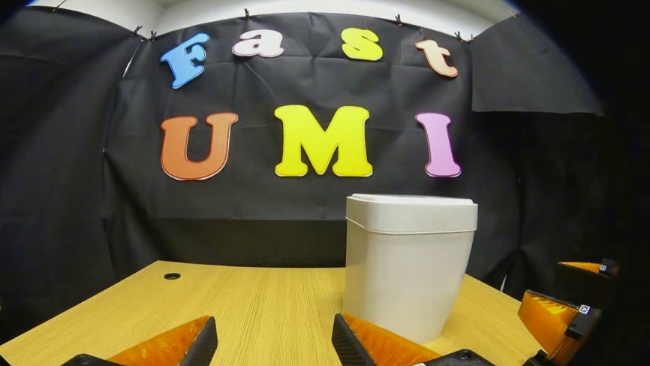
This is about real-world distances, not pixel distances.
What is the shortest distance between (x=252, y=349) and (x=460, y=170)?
1.027m

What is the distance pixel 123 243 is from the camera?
66.7 cm

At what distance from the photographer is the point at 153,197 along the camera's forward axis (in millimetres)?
727

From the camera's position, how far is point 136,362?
0.050 m

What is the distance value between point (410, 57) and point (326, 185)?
98.5 cm

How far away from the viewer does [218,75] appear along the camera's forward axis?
895 mm

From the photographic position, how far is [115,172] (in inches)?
27.55

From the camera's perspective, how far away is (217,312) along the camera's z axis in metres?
0.407

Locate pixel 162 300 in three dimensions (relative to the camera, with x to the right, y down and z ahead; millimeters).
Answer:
(-375, 307, 402)

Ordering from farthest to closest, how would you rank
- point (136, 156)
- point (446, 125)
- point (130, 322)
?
point (446, 125) > point (136, 156) > point (130, 322)

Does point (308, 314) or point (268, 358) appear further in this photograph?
point (308, 314)

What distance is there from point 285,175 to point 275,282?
425 millimetres

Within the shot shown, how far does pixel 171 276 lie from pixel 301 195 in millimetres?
529

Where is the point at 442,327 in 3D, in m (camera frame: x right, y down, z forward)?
(0.232, 0.273, 0.323)

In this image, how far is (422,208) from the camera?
1.050ft

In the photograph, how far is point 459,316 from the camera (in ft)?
1.400

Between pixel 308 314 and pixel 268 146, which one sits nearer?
pixel 308 314

